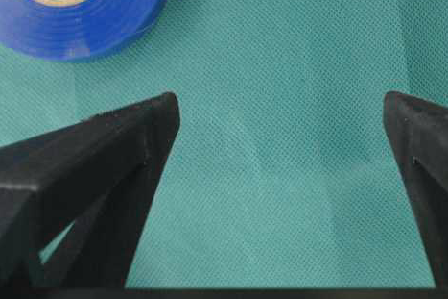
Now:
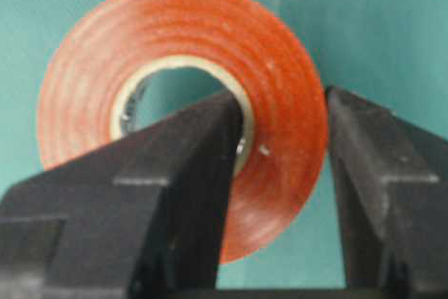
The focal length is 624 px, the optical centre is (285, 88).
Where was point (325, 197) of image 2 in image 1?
out of view
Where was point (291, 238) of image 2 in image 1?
out of view
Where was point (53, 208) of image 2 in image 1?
on the gripper
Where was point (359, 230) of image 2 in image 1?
on the gripper
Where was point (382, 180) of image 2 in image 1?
on the gripper
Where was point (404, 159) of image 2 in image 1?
on the gripper
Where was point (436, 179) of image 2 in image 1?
on the gripper
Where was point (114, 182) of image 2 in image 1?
on the gripper
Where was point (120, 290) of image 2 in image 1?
on the gripper
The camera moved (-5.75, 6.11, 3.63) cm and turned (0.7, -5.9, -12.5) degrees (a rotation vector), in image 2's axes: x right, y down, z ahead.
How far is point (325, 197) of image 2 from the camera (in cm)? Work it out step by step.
Same point in image 1: out of view, so can't triangulate
Depth: about 20.4 cm
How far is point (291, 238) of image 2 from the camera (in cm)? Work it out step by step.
Same point in image 1: out of view, so can't triangulate
Depth: about 20.3 cm
